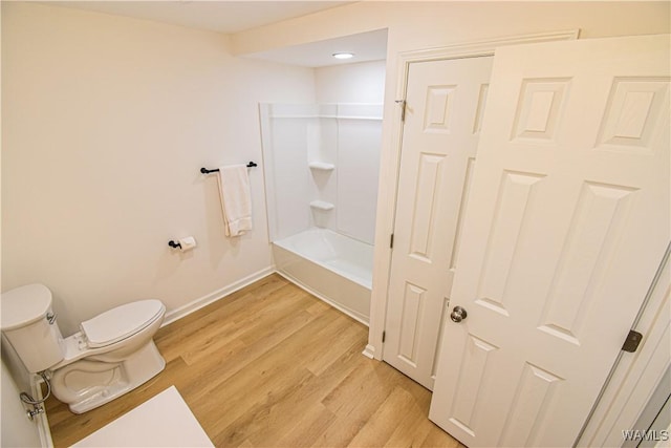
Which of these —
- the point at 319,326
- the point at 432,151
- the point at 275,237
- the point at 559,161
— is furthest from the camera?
the point at 275,237

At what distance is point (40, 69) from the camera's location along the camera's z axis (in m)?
1.59

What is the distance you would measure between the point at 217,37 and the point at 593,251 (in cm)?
273

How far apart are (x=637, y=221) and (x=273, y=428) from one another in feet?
6.41

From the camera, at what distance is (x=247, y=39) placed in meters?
2.19

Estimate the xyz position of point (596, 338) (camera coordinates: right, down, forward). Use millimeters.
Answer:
(943, 414, 1022)

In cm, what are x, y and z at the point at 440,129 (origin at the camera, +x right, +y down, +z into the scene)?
(54, -49, 145)

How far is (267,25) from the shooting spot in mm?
2020

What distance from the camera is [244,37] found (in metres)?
2.21

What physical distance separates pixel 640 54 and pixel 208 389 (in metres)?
2.60

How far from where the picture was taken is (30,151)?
64.5 inches

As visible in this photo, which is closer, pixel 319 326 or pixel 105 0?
pixel 105 0

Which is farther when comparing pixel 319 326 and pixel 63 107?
pixel 319 326

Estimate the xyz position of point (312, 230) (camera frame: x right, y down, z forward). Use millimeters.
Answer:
(-285, 79, 3564)

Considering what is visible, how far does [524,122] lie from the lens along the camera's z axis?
3.37ft

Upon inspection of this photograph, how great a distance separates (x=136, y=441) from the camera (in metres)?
1.49

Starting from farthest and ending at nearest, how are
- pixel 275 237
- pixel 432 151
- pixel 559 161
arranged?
pixel 275 237 > pixel 432 151 > pixel 559 161

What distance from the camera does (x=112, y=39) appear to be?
1787mm

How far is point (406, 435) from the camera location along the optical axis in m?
1.63

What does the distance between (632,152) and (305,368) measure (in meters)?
2.08

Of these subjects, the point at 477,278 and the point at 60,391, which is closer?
the point at 477,278

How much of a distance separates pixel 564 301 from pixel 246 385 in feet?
6.21

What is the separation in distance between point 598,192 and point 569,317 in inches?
18.7
